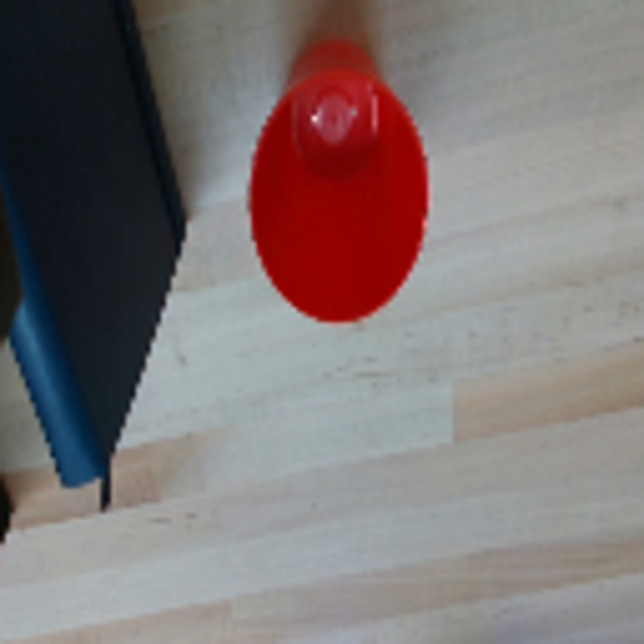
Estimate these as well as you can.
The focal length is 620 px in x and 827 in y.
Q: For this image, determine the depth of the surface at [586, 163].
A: ~34.3 centimetres
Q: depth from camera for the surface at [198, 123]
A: ~33.2 centimetres
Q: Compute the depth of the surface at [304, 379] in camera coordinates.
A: ~38.9 centimetres
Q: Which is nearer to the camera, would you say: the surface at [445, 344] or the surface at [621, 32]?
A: the surface at [621, 32]
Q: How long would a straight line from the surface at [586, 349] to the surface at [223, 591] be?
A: ~27.6 centimetres
